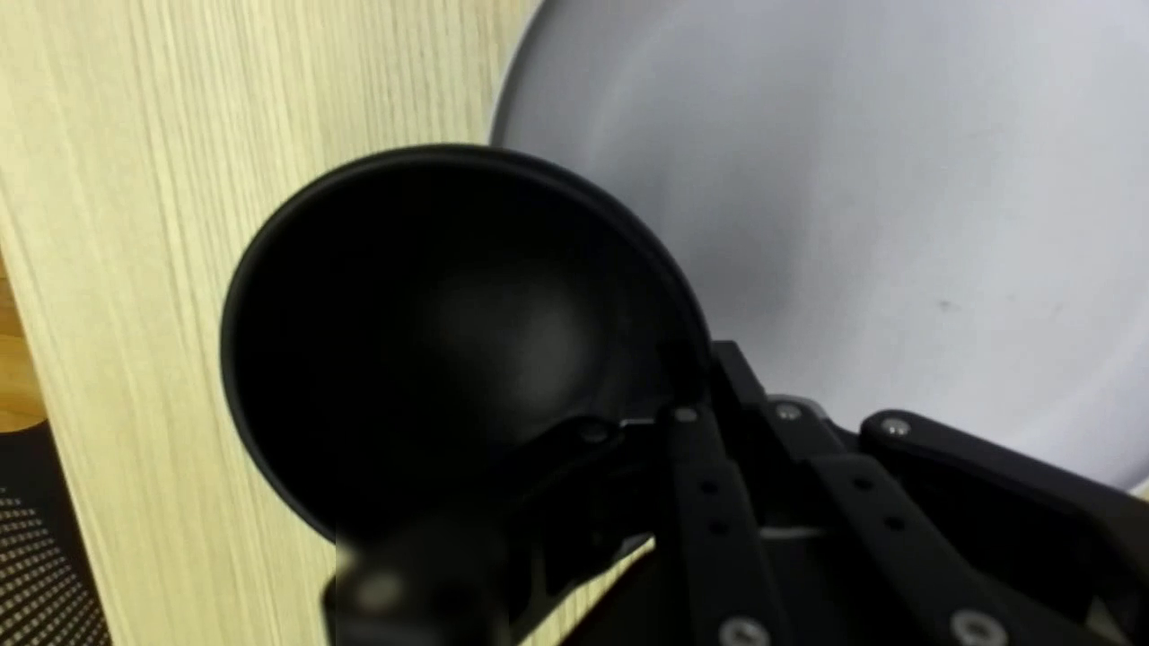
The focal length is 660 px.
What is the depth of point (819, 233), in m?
0.235
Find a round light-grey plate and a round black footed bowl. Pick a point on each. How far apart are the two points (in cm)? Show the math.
Round light-grey plate: pixel (872, 153), depth: about 22.4 cm
Round black footed bowl: pixel (460, 310), depth: about 20.4 cm
Offset across the image: about 14.7 cm
Depth offset = 22.4 - 20.4 = 2.0 cm
Distance = sqrt(offset across the image^2 + depth offset^2) = sqrt(14.7^2 + 2.0^2) = 14.8 cm
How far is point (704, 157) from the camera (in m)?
0.235
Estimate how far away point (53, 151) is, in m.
0.292
